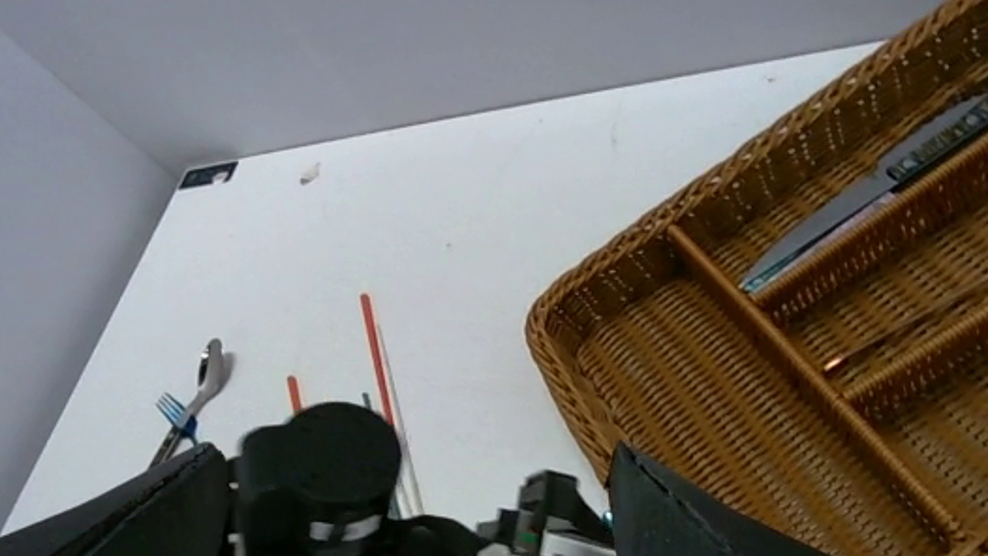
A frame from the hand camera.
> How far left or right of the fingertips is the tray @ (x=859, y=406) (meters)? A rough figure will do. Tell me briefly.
0.23 meters right, more or less.
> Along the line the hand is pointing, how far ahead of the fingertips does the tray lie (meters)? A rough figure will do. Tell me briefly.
Around 0.16 meters forward.
